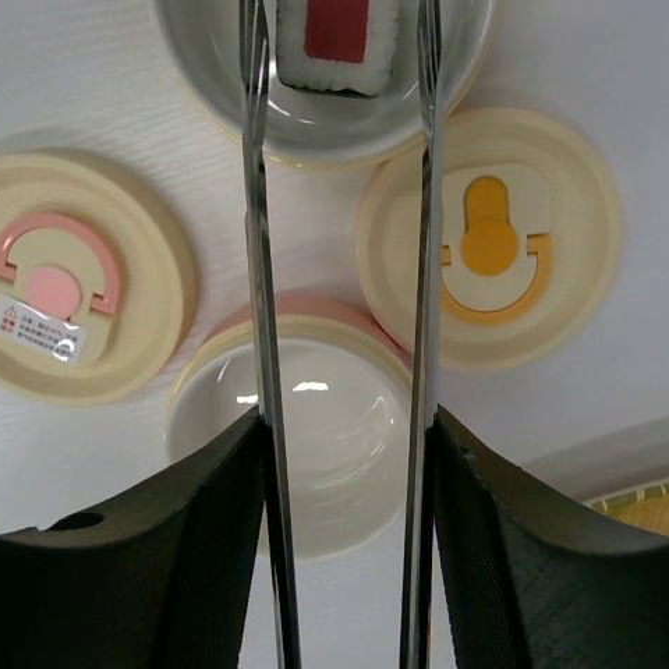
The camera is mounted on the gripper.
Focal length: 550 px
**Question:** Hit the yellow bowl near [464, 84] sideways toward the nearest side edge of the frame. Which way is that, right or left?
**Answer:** right

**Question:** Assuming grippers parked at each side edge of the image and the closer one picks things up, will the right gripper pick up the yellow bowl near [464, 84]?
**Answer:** yes

